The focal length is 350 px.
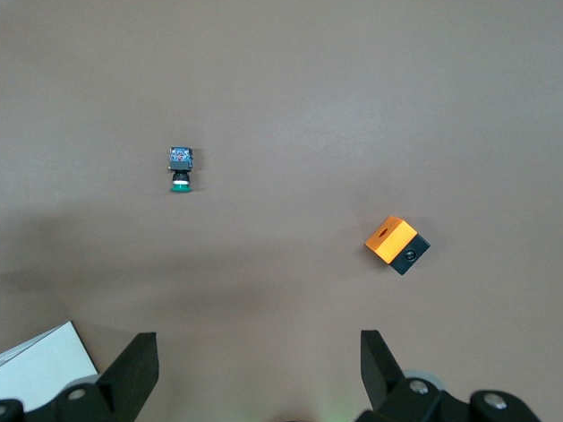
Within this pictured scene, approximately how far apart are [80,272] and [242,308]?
32.0cm

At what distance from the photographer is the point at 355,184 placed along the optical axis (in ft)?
2.12

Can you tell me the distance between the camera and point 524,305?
26.25 inches

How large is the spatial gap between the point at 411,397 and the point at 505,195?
2.206 feet

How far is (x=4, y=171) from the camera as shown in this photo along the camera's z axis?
64.6cm

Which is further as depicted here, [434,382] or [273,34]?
[434,382]

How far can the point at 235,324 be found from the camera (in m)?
0.67

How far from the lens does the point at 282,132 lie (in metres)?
0.64

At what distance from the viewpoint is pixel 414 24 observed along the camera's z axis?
24.28 inches

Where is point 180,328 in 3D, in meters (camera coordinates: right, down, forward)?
(-0.197, 0.229, 0.673)

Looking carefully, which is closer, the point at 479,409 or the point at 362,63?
the point at 479,409

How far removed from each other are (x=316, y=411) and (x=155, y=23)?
80.0 centimetres

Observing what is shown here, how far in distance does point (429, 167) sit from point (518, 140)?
0.566 ft

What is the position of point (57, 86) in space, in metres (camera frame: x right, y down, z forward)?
(-0.411, -0.229, 0.631)

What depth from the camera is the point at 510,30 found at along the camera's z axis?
61.6cm

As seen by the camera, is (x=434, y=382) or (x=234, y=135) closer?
(x=234, y=135)

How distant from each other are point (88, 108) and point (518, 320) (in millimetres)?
915

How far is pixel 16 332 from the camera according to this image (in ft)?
2.21

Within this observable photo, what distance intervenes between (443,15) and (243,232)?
1.752ft

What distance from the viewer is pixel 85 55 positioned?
626 mm

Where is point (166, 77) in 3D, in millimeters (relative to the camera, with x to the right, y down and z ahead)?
(-209, -244, 629)
